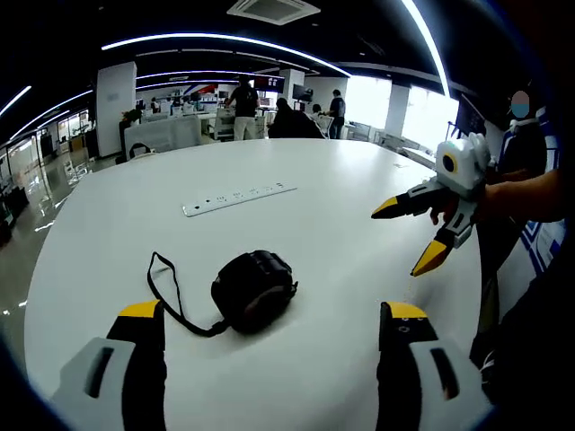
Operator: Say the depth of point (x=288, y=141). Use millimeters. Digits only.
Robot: 1086
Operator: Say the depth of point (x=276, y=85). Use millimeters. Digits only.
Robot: 3164
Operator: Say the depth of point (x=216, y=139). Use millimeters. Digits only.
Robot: 2869
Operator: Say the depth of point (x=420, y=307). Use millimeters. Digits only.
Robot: 217
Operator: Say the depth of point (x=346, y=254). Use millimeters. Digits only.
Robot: 315
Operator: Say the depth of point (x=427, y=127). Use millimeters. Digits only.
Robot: 3517
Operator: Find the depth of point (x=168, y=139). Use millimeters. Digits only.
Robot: 799
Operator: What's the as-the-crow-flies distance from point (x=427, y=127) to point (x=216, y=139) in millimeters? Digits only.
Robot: 5134
